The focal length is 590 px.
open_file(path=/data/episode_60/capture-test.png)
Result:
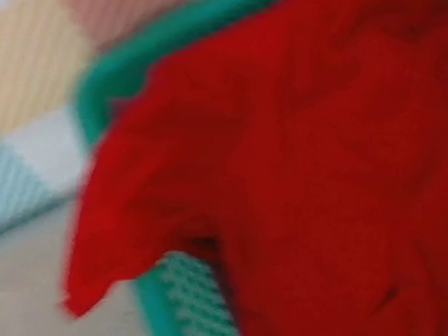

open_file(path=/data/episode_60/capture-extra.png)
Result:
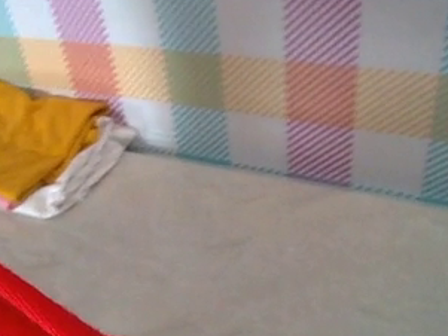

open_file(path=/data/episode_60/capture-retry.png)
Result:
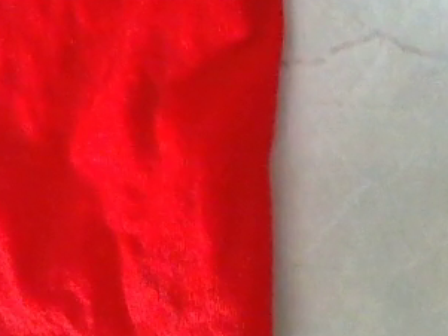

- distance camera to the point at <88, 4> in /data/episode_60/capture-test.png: 34 cm
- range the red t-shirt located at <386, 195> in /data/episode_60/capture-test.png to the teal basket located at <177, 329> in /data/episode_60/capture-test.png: 13 cm
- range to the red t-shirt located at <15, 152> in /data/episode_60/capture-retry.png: 16 cm
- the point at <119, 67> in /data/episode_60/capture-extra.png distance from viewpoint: 85 cm
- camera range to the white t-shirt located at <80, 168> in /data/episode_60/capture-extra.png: 84 cm
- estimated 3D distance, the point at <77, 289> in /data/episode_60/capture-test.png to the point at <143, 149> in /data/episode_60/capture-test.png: 8 cm
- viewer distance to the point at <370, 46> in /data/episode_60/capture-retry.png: 13 cm
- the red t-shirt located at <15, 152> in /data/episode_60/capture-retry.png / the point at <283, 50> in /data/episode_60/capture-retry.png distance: 8 cm
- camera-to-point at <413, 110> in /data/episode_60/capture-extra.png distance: 72 cm
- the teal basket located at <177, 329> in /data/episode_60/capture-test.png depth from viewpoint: 27 cm
